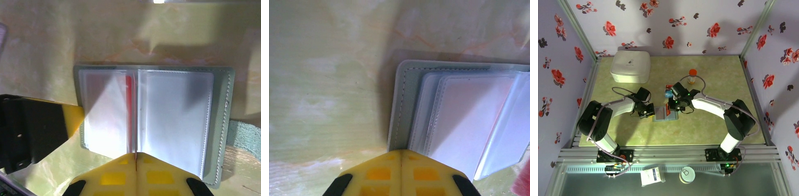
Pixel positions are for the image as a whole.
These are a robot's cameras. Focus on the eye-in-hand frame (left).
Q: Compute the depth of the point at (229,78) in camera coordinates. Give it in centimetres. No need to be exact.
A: 12
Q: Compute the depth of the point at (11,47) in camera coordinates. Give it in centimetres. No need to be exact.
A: 25
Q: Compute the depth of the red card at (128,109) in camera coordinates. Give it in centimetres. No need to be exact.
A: 16
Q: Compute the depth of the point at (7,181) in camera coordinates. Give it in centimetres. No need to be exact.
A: 35
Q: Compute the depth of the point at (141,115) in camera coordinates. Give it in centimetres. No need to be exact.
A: 16
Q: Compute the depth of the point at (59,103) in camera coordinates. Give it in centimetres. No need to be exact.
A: 16
